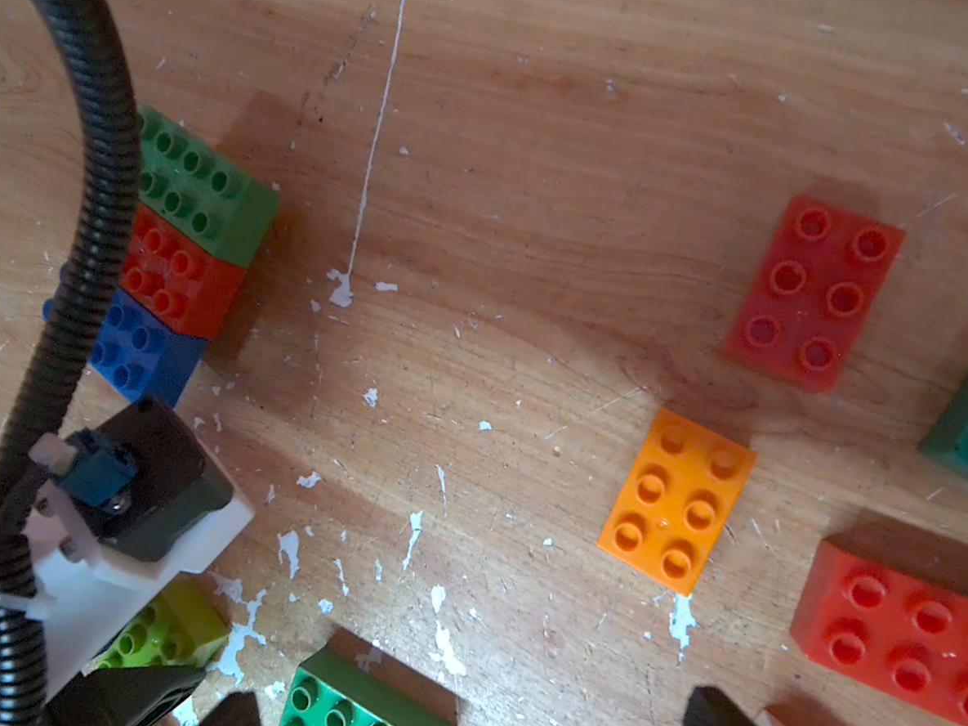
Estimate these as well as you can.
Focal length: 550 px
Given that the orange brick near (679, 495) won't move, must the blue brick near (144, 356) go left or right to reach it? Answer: Right
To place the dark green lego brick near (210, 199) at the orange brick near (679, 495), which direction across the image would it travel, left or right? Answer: Right
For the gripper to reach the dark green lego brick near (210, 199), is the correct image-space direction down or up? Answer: Up
